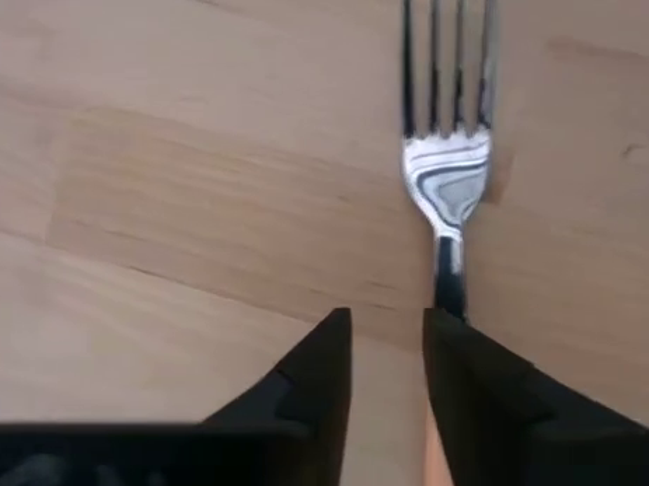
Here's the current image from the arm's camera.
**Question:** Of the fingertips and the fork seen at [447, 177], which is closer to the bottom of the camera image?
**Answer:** The fingertips are closer to the bottom edge than the fork seen at [447, 177].

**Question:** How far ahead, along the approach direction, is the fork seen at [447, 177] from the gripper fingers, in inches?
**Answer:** 1.0 inches in the pointing direction.

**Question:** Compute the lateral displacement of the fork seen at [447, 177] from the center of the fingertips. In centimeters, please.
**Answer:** Something like 1.6 centimeters to the right.

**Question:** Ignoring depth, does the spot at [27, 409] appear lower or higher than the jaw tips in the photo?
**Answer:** In the photo, the spot at [27, 409] appears lower than the jaw tips.

